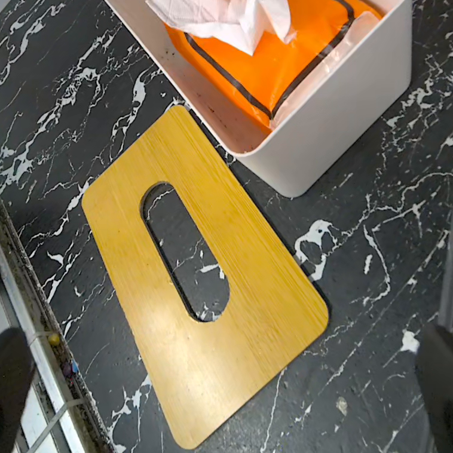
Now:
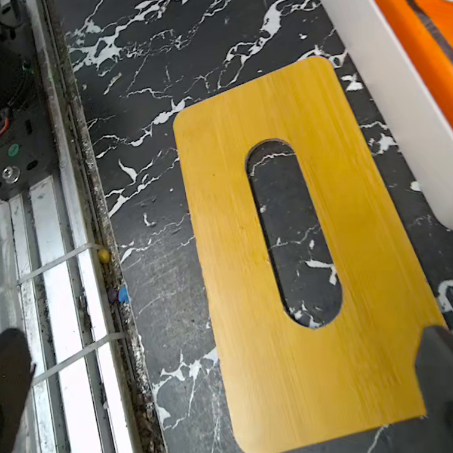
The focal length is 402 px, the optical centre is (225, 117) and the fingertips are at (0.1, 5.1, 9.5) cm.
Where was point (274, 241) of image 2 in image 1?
[174, 264]
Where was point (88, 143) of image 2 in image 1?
[22, 249]
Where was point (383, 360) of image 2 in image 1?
[266, 321]
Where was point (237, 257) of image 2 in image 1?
[148, 290]
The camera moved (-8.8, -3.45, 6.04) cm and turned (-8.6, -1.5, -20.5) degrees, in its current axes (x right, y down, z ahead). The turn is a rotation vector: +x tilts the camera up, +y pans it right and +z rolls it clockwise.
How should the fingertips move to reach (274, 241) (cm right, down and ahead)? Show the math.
Match in image 1: (174, 264)
Lens distortion: small
Corrected for the turn = (174, 264) rotated by (8.6, 1.5, 20.5) degrees = (150, 176)
Parallax in x = 150 - 274 = -124 px
Pixels from centre = 150 - 225 = -75 px
Depth = (focal length * move right - pixels from centre * move ahead) / parallax = (402 * (-8.8) - (-75) * 6.04) / (-124) = (-3537.6 - (-453)) / (-124) = -3084.6 / (-124) = 24.9 cm
Right of the camera: about 3.0 cm
Down from the camera: about 7.2 cm
Offset = (right, down, depth) - fingertips = (3.0, 7.2, 24.9) - (0.1, 5.1, 9.5) = (2.9, 2.1, 15.4) cm
Between the fingers? no
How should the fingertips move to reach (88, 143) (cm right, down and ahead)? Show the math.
Match in image 1: (22, 249)
Lens distortion: small
Corrected for the turn = (22, 249) rotated by (8.6, 1.5, 20.5) degrees = (18, 111)
Parallax in x = 18 - 88 = -70 px
Pixels from centre = 18 - 225 = -207 px
Depth = (focal length * move right - pixels from centre * move ahead) / parallax = (402 * (-8.8) - (-207) * 6.04) / (-70) = (-3537.6 - (-1250.28)) / (-70) = -2287.32 / (-70) = 32.7 cm
Right of the camera: about -11.1 cm
Down from the camera: about 1.9 cm
Offset = (right, down, depth) - fingertips = (-11.1, 1.9, 32.7) - (0.1, 5.1, 9.5) = (-11.2, -3.2, 23.2) cm
Between the fingers? no
